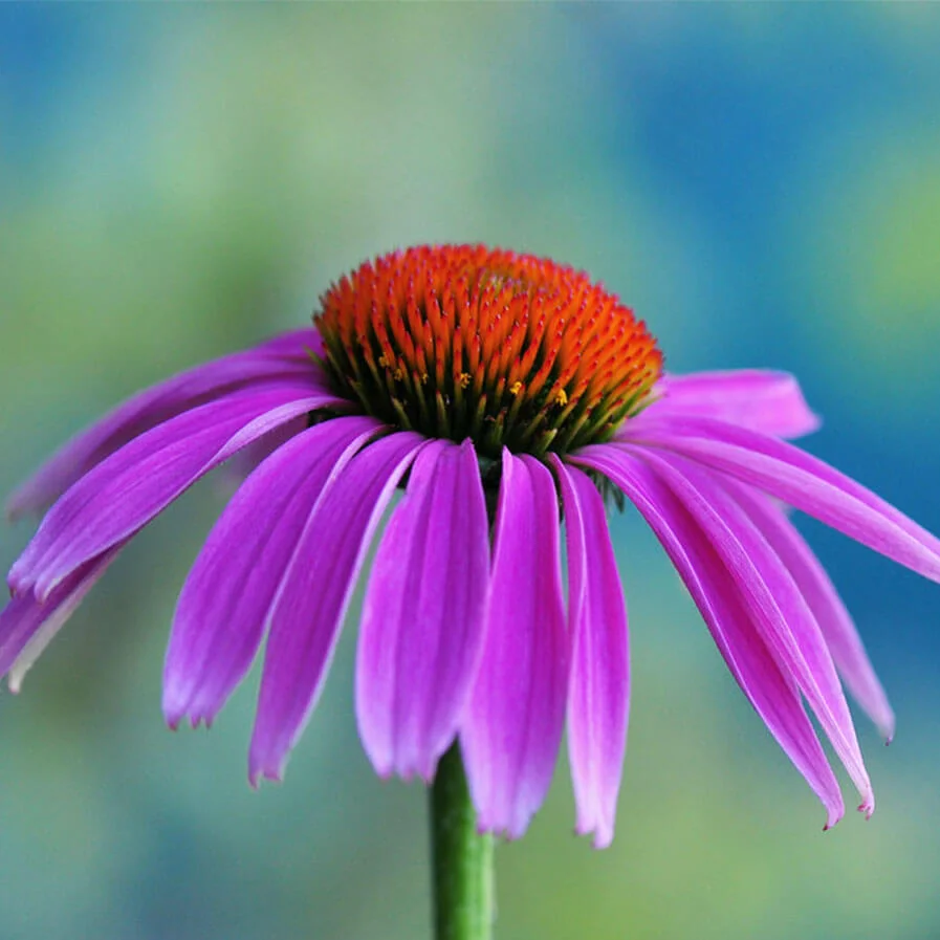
(1) Guess how far the disc floret is from the lens.
a. 0.347 meters
b. 0.113 meters
c. 0.164 meters
d. 0.239 meters
Solution: c
(2) Estimate the true distance between the drooping petal seen at (593, 656) and point (472, 428).
a. 0.015 meters
b. 0.030 meters
Solution: b
(3) Straight-line distance, point (506, 377) to the disc floret seen at (487, 349)?
Solution: 0.003 meters
(4) Estimate depth: the drooping petal seen at (593, 656).
a. 0.142 meters
b. 0.074 meters
Solution: a
(5) Ranking point (234, 553) and point (571, 421) by distance from the camera, which comes out farther?
a. point (571, 421)
b. point (234, 553)
Solution: a
(6) How far does the camera sit from point (506, 377)?
a. 0.629 meters
b. 1.234 meters
c. 0.164 meters
d. 0.321 meters
Solution: c
(7) Is point (472, 428) out past 0.4 meters from the camera?
a. Yes
b. No
Solution: b
(8) How far apart, point to point, are point (234, 553) and point (571, 421)?
a. 0.076 meters
b. 0.041 meters
Solution: b
